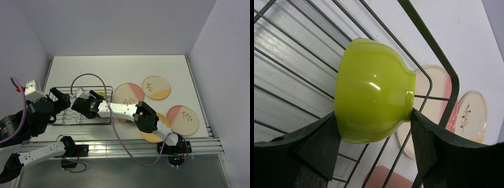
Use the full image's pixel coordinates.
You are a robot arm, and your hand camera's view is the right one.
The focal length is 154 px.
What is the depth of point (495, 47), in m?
0.544
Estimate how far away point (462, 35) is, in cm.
40.9
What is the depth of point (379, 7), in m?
0.250
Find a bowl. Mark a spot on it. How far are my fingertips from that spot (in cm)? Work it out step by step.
Where the fingertips would meet: at (376, 112), depth ≈ 14.9 cm
Bowl: at (371, 98), depth ≈ 11.4 cm
Forward = object depth − fingertip depth = 11.4 − 14.9 = -3.5 cm
Right of the fingertips ≈ -0.3 cm
Down from the fingertips ≈ -1.5 cm
Distance = √(forward² + right² + down²) = √((-3.5)² + (-0.3)² + (-1.5)²) = 3.8 cm
